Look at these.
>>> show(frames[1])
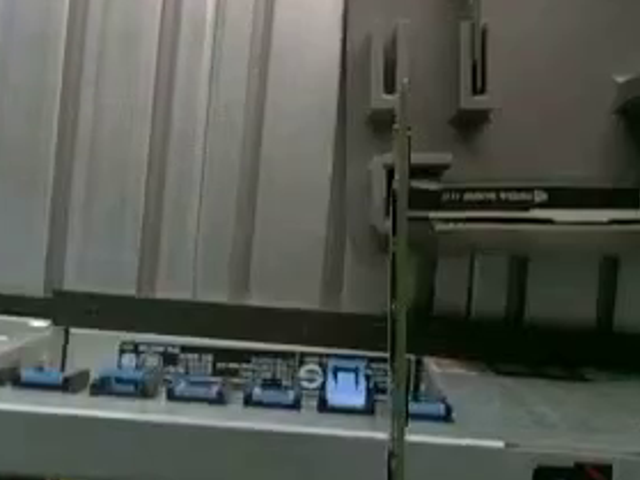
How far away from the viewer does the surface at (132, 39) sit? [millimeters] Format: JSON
{"answer_mm": 388}
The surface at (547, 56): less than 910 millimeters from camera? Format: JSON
{"answer": true}
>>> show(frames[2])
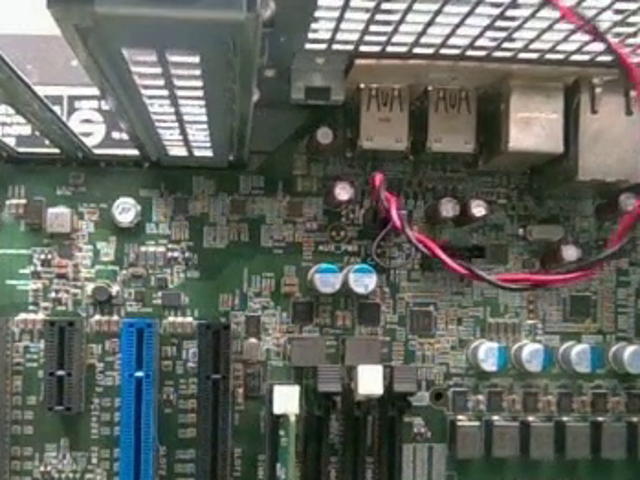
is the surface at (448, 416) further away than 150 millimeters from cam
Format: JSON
{"answer": true}
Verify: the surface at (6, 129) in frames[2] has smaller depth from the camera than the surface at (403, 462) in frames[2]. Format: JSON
{"answer": true}
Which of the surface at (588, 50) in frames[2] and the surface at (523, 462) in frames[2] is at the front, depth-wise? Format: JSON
{"answer": "surface at (588, 50) in frames[2]"}
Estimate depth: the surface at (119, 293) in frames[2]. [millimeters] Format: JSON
{"answer_mm": 199}
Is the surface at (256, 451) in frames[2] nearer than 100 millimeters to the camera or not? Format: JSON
{"answer": false}
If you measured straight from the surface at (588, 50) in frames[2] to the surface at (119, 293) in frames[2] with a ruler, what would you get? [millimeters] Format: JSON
{"answer_mm": 133}
